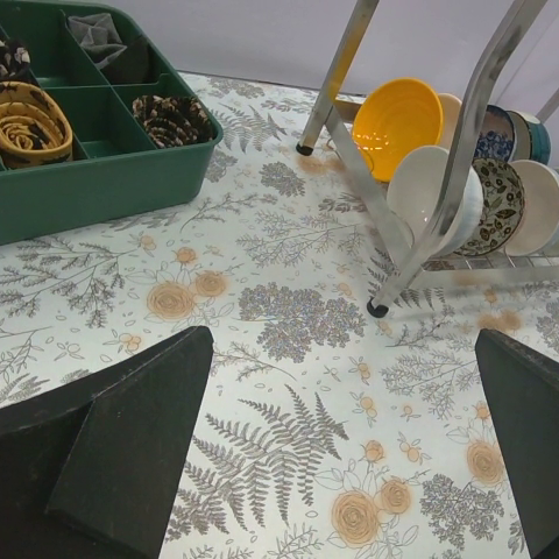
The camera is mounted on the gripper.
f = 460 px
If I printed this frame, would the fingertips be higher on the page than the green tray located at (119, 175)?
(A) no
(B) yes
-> (A)
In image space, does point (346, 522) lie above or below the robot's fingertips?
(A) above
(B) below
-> (B)
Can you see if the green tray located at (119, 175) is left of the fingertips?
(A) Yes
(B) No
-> (A)
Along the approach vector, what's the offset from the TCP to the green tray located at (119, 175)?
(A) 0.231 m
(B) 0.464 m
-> (A)
